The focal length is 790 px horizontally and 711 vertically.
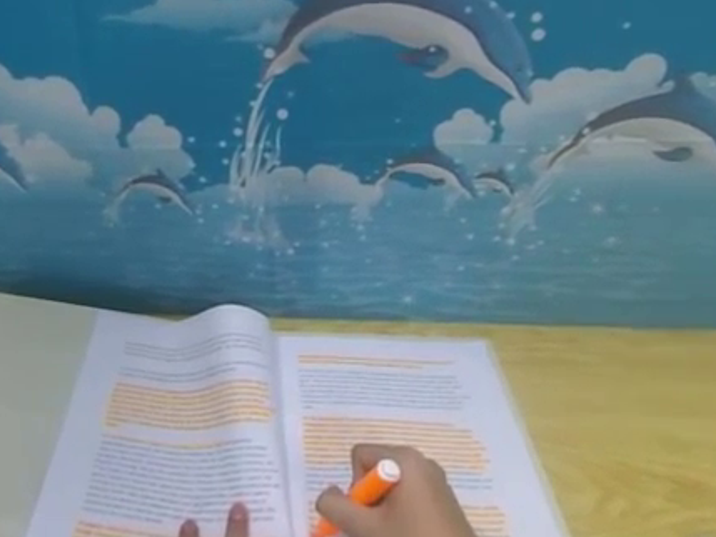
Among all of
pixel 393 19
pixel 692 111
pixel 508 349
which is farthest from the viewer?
pixel 508 349

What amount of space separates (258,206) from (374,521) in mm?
287

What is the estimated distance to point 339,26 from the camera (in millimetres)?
559

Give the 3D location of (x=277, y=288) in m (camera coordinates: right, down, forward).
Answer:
(-0.076, 0.021, 0.765)

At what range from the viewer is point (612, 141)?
25.81 inches

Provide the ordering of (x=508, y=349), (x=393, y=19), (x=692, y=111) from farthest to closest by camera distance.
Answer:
1. (x=508, y=349)
2. (x=692, y=111)
3. (x=393, y=19)

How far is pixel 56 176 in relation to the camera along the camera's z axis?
25.00 inches

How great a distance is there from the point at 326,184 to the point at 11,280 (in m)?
0.34

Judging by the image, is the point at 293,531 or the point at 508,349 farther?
the point at 508,349

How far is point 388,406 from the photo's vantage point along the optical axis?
713mm

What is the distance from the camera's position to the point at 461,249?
737mm

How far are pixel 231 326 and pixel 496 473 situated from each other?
0.824 feet

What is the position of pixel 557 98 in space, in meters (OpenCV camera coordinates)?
(0.148, -0.143, 0.619)

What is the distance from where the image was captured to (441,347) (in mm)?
790

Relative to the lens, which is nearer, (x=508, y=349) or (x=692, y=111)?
(x=692, y=111)

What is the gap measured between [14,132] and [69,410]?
0.26 meters

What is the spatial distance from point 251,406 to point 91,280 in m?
0.22

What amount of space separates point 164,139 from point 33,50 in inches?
5.07

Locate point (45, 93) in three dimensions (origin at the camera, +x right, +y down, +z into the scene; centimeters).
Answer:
(-24.2, -15.0, 57.7)

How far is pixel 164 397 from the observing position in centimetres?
67.5

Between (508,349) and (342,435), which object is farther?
(508,349)

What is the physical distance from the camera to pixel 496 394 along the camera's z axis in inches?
29.13

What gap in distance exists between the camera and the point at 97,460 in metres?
0.61
